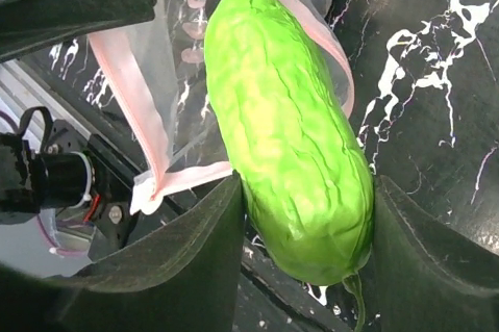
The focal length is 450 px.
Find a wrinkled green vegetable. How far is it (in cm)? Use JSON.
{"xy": [296, 157], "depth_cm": 13.1}
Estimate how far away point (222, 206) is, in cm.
11.3
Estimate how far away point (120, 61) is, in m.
0.204
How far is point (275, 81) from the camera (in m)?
0.146
